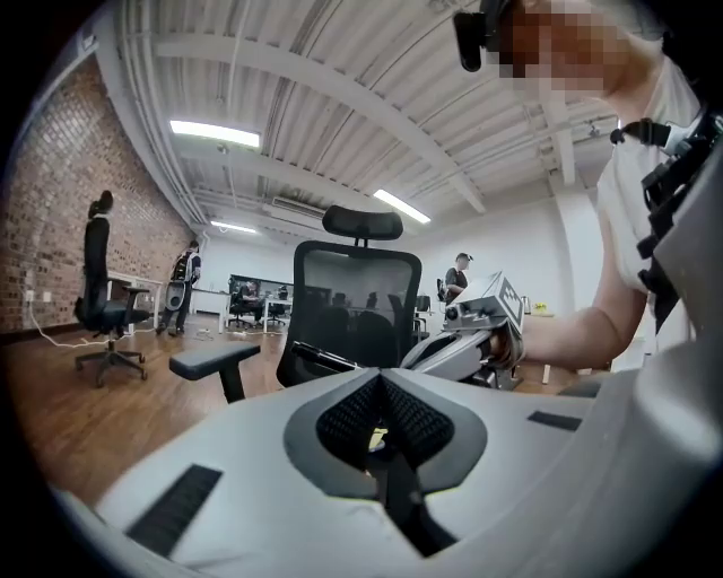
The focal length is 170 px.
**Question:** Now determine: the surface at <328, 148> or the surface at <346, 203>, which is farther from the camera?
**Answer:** The surface at <346, 203>.

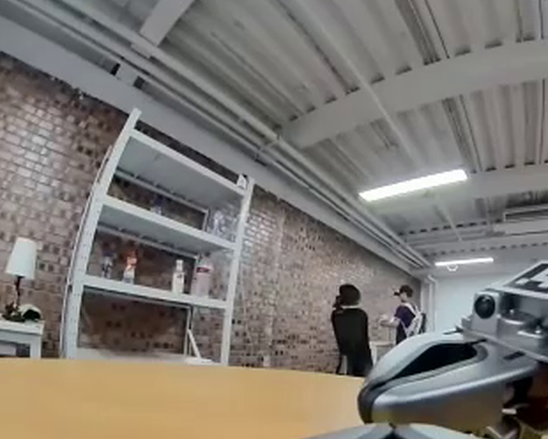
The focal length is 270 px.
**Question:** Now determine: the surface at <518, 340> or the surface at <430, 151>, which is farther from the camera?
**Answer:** The surface at <430, 151>.

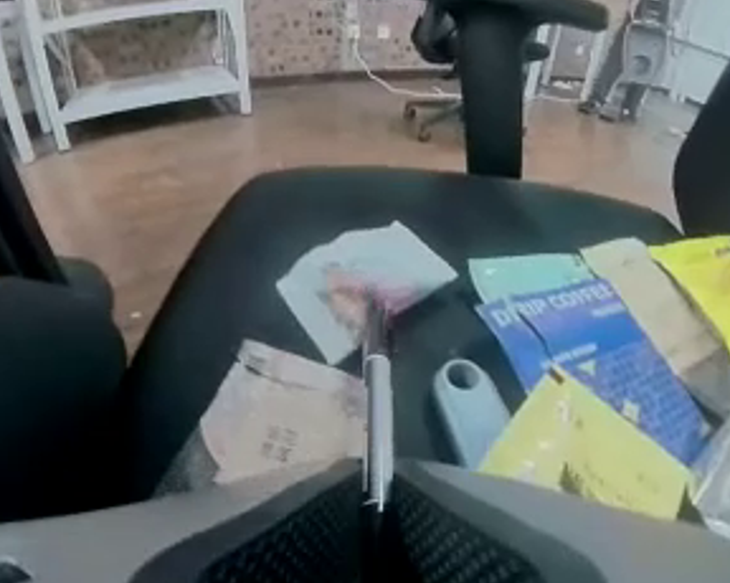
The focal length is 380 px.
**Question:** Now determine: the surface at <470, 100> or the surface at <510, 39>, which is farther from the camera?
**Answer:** The surface at <470, 100>.

